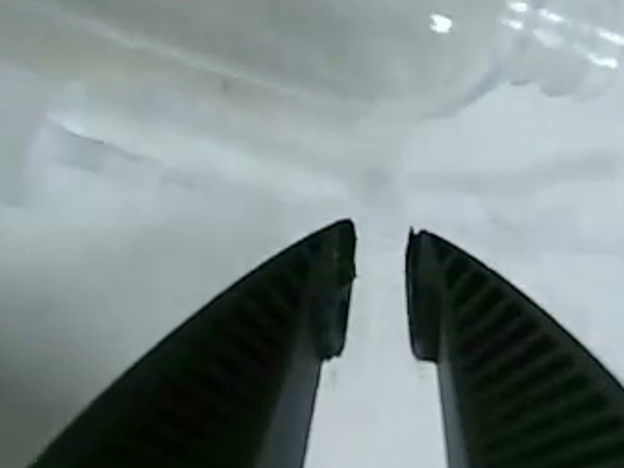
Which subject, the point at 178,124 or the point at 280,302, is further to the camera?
the point at 178,124

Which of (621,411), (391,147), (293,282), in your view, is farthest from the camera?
(391,147)

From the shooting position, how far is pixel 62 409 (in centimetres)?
18.6

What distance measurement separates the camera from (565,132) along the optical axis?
6.25 inches

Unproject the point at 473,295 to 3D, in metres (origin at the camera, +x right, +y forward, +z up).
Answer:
(0.023, 0.119, -0.009)

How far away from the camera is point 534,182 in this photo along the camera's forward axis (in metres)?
0.163

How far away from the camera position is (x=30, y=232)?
0.561ft

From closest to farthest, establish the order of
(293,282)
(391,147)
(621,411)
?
(621,411) → (293,282) → (391,147)

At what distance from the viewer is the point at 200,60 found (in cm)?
15.7

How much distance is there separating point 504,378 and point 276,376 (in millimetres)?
28

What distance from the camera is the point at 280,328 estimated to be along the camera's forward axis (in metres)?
0.114

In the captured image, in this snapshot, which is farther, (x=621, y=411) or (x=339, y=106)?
(x=339, y=106)

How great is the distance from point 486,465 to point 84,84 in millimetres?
107

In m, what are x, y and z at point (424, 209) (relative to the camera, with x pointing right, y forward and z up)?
(0.022, 0.166, 0.005)

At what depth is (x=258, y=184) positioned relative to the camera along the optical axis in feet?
0.543

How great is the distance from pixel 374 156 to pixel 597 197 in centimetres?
4.6

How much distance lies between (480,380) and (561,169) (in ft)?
0.238

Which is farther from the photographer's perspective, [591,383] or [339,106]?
[339,106]

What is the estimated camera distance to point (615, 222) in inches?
6.48

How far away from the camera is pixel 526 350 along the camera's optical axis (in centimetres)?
10.6

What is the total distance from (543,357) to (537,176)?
0.215 feet

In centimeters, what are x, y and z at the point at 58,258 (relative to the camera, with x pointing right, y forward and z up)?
(-4.9, 17.3, -0.4)

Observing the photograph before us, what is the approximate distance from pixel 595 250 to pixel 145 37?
97 millimetres
